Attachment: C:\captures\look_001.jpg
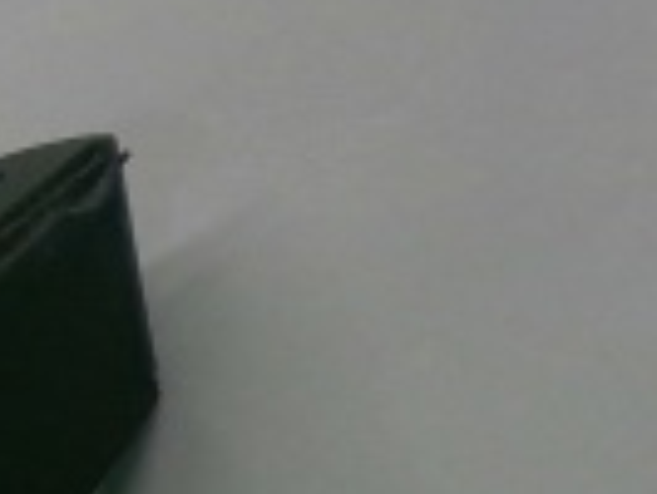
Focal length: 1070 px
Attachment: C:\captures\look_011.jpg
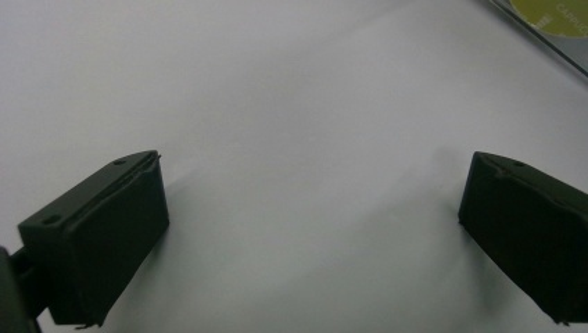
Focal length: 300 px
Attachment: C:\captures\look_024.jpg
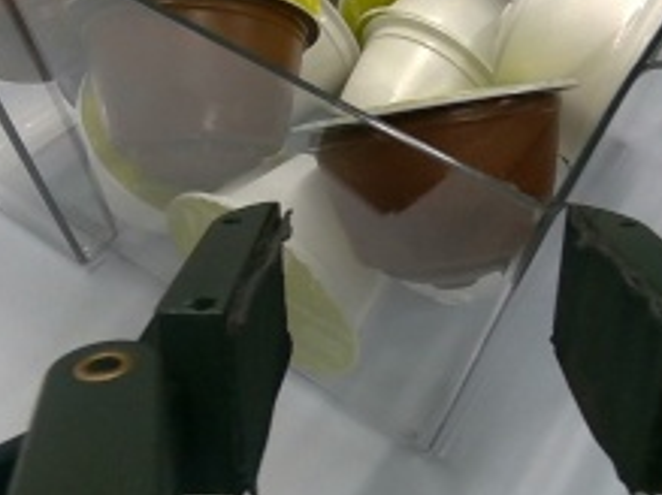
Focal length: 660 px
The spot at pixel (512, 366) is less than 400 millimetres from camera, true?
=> Yes
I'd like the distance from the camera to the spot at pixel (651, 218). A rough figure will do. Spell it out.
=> Two hundred four millimetres
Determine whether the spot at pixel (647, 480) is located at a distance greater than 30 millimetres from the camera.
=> Yes
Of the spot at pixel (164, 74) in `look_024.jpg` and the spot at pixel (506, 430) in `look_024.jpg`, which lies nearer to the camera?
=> The spot at pixel (164, 74) in `look_024.jpg`
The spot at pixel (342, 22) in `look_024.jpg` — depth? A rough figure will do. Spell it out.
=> One hundred seventy-three millimetres
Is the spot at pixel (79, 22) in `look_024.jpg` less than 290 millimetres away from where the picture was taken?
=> Yes
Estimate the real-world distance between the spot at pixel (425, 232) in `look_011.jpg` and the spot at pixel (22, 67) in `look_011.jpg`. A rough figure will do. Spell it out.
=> One hundred sixty millimetres
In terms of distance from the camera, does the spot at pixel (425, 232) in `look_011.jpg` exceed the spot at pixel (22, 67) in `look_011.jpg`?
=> No
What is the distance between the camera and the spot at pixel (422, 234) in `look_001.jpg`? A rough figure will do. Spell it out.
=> One hundred millimetres
